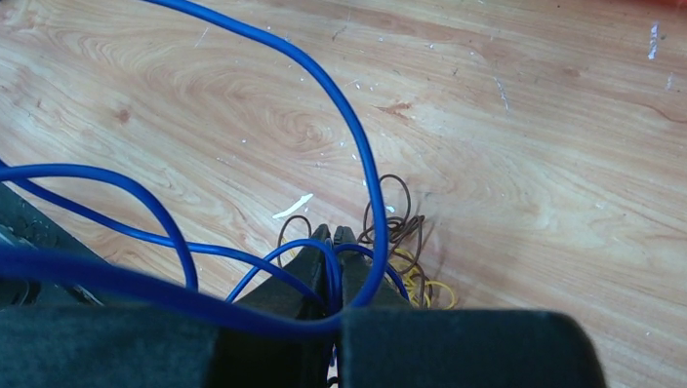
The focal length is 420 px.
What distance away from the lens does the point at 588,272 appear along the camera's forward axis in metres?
0.224

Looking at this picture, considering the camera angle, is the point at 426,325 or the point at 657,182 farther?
the point at 657,182

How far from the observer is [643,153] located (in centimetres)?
22.8

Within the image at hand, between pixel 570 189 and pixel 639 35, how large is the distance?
10.5cm

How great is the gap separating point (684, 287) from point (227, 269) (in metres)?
0.276

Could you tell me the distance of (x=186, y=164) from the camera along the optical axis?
348 mm

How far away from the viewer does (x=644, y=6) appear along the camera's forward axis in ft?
0.809

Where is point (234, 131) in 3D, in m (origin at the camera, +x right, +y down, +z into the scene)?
(-0.087, -0.051, 0.339)

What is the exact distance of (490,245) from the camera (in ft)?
0.809

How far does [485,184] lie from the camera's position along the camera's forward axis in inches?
10.08

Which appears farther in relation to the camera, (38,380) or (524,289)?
(524,289)

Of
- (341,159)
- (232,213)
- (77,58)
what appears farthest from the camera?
(77,58)

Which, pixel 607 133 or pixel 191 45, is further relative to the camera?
pixel 191 45

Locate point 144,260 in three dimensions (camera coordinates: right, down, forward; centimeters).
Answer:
(-15.8, 5.3, 33.8)

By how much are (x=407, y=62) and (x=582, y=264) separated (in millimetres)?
172

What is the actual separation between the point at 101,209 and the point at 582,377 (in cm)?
41.1

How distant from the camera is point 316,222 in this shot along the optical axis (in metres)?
0.291

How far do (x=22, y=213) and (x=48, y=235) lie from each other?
52 mm

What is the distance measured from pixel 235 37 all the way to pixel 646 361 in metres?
0.366

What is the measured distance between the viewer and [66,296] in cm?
36.7

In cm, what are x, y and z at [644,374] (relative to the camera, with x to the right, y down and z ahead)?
(14.9, 9.0, 20.5)

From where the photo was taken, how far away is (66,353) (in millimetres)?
32

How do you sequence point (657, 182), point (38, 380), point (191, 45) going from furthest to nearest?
point (191, 45) → point (657, 182) → point (38, 380)
